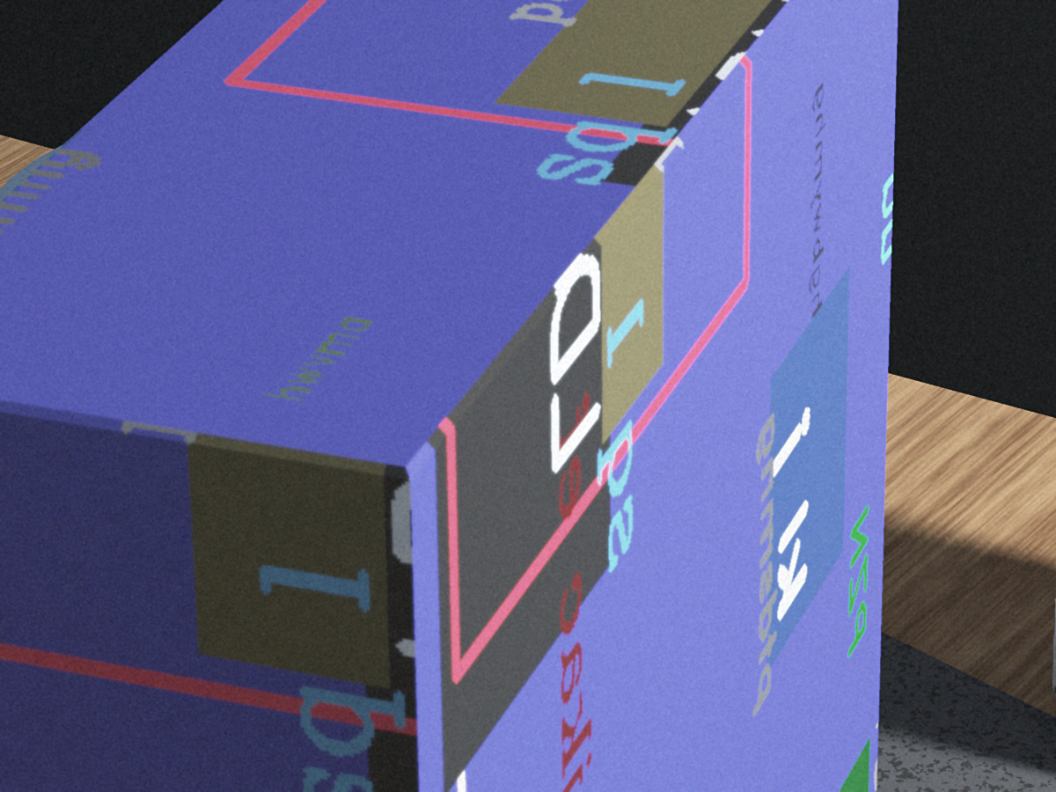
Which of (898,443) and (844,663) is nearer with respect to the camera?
(844,663)

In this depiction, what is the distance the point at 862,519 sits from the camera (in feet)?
1.86

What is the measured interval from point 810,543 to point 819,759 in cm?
3.4

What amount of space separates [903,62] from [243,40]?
0.69 metres

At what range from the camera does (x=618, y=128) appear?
47.2 centimetres

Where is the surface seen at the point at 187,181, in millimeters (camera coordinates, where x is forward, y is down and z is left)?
(462, -22, 35)

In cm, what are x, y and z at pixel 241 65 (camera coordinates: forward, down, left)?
(48.8, -3.6, 3.1)

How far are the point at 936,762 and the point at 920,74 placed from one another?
450 millimetres

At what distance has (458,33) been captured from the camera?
0.49 meters

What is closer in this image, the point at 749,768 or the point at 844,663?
the point at 749,768

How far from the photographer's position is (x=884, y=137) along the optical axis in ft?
1.80

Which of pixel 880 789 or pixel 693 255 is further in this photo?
pixel 880 789

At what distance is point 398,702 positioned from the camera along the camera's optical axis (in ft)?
1.37

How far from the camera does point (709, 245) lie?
0.48 meters

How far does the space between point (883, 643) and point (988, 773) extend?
4.4 cm

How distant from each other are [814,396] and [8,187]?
32.7cm

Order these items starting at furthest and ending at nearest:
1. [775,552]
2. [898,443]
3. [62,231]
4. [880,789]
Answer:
1. [898,443]
2. [880,789]
3. [775,552]
4. [62,231]

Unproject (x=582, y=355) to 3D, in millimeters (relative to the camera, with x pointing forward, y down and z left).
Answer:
(448, -4, -5)

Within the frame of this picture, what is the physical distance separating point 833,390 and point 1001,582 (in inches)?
10.27

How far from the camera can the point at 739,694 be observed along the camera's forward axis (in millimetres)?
524

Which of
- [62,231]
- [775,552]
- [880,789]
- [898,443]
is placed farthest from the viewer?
[898,443]

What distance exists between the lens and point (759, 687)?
0.53m

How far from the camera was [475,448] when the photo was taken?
421mm
